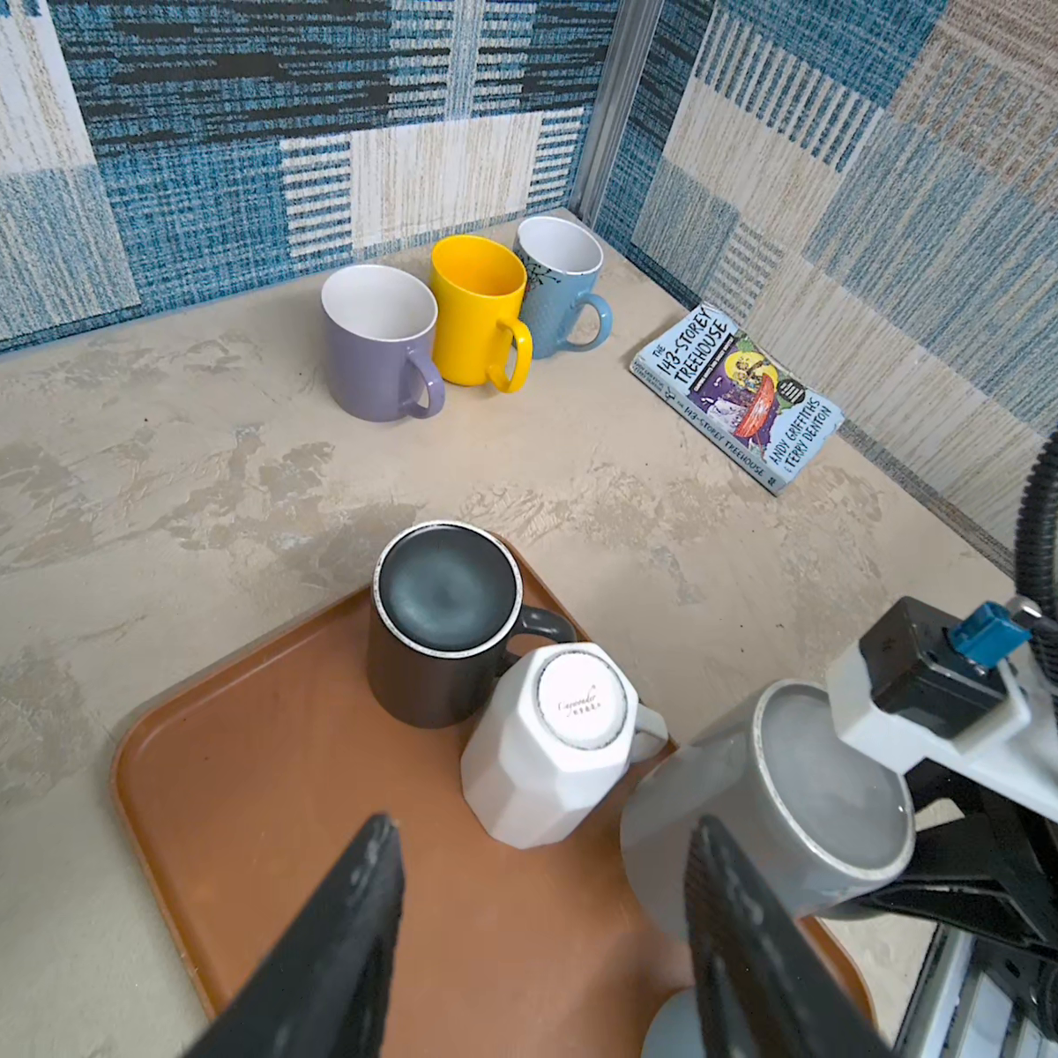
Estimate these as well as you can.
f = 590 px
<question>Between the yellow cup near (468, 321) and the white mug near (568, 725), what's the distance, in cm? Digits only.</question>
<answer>33.1</answer>
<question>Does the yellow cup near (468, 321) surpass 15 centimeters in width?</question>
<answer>No.</answer>
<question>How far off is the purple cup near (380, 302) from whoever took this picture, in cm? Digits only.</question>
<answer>49.4</answer>
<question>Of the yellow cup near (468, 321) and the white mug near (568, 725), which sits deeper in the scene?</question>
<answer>yellow cup</answer>
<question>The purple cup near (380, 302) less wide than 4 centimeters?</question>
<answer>No.</answer>
